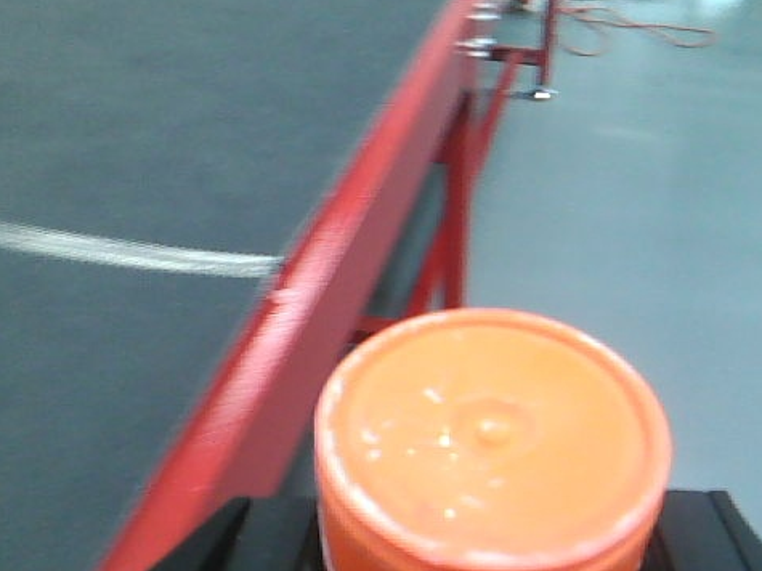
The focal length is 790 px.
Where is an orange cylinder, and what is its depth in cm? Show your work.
Position in the image: (493, 517)
Opposite edges: (320, 523), (655, 523)
Size in pixels = 655 − 320 = 335 px
Real size ≈ 4.2 cm
Distance from the camera = focal length × real size / size in pixels = 790 × 4.2 / 335 = 9.9 cm
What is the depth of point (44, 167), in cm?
69.9
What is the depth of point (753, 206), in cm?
214.9
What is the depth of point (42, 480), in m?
0.440
